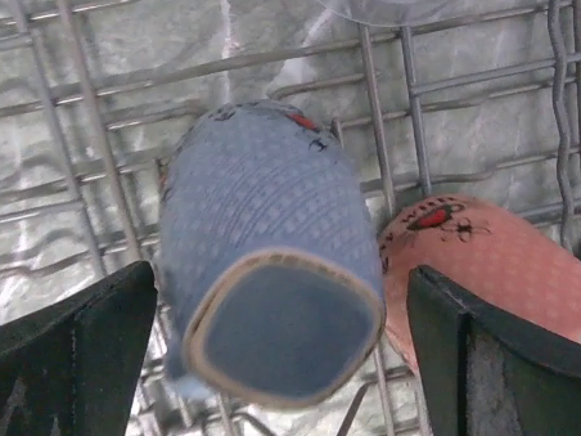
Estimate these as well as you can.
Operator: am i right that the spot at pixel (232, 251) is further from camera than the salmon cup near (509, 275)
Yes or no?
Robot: no
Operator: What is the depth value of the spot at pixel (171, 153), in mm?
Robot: 194 millimeters
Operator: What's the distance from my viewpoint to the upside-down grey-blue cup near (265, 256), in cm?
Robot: 10.6 centimeters
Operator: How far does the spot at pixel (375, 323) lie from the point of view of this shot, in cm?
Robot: 11.5 centimeters
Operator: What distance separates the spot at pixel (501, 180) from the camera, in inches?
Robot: 8.2 inches
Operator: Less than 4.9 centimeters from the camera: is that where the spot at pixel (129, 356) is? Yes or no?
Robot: no
